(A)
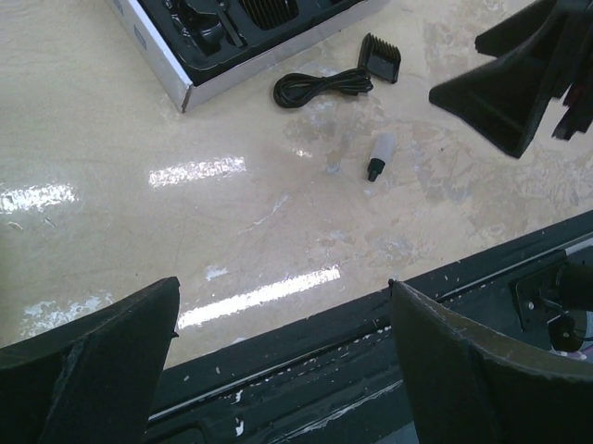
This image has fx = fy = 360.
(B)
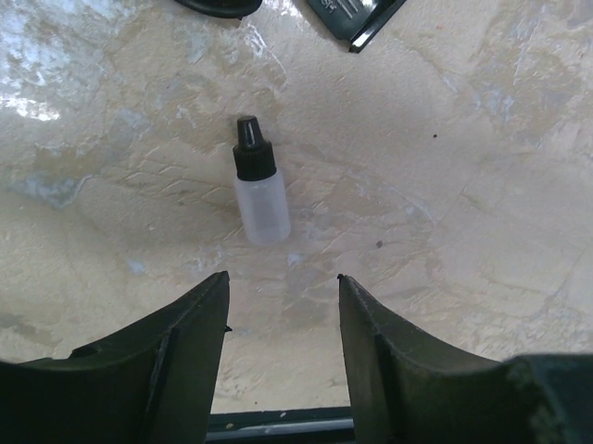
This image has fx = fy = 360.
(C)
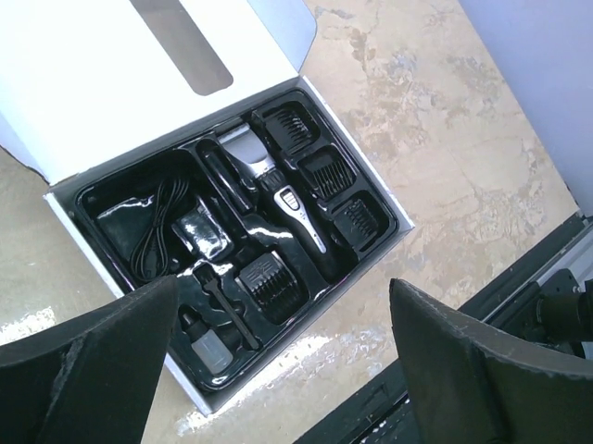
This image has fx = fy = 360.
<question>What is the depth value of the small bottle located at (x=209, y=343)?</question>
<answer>28.6 cm from the camera.</answer>
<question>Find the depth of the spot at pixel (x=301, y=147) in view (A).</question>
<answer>It's roughly 36.9 cm from the lens.</answer>
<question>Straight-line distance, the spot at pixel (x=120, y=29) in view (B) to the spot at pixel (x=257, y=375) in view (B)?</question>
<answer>Roughly 19.5 cm in a straight line.</answer>
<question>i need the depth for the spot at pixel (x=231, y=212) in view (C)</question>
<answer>It's 32.9 cm away.</answer>
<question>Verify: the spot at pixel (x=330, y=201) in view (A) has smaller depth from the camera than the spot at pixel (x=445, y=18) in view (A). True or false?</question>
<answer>True</answer>
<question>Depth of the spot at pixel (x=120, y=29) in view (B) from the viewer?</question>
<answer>The depth is 12.2 cm.</answer>
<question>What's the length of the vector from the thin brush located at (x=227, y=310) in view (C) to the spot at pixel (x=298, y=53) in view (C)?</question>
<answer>Around 26.8 cm, point to point.</answer>
